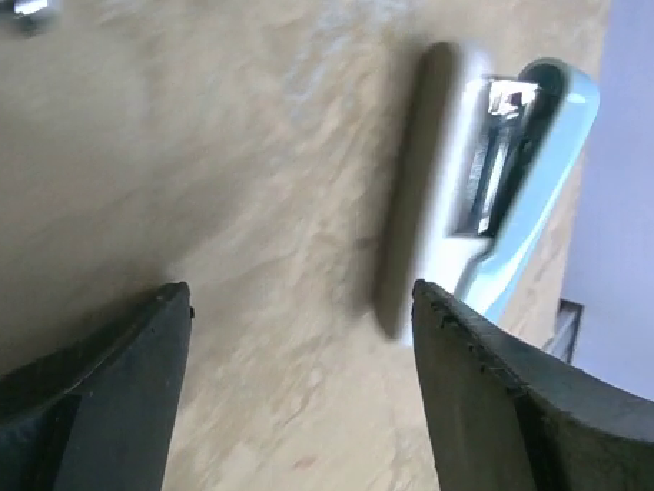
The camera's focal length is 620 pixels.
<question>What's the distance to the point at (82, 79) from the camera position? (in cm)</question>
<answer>The depth is 11.1 cm.</answer>
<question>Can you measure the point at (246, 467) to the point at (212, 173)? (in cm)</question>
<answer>10.7 cm</answer>
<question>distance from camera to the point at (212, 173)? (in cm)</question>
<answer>14.6 cm from the camera.</answer>
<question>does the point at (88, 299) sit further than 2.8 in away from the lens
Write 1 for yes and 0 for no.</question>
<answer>1</answer>
